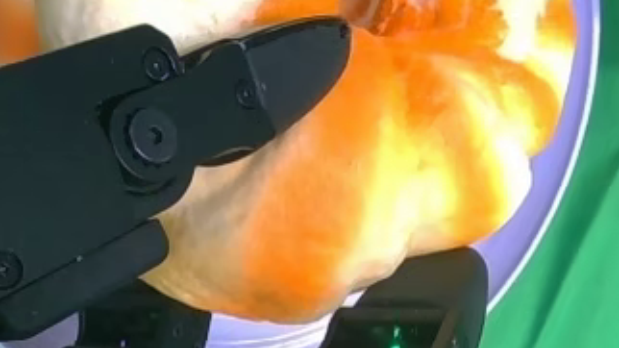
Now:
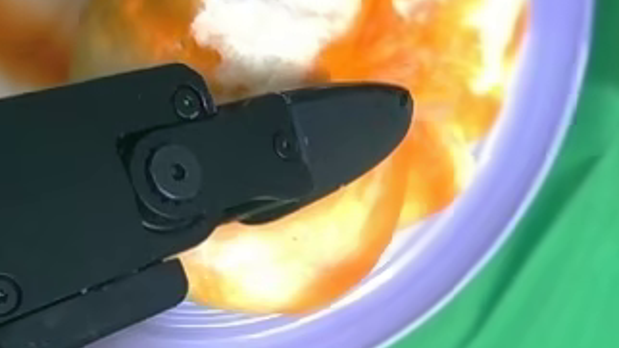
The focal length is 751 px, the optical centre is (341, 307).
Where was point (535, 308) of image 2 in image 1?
[588, 313]
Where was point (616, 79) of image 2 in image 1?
out of view
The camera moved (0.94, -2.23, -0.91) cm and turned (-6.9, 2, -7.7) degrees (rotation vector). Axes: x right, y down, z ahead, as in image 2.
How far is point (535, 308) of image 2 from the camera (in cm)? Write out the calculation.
In image 1: (588, 313)
Lens distortion: small
Corrected for the turn = (588, 313) rotated by (6.9, -2, 7.7) degrees = (563, 254)
Parallax in y = 254 - 308 = -54 px
Pixels from centre = 254 - 307 = -53 px
Depth = (focal length × move down - pixels from centre × move ahead) / parallax = (751 × (-2.23) - (-53) × (-0.91)) / (-54) = (-1674.73 - 48.23) / (-54) = -1722.96 / (-54) = 31.9 cm
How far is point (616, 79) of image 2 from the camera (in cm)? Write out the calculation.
In image 1: out of view, so can't triangulate
Depth ≈ 26.3 cm
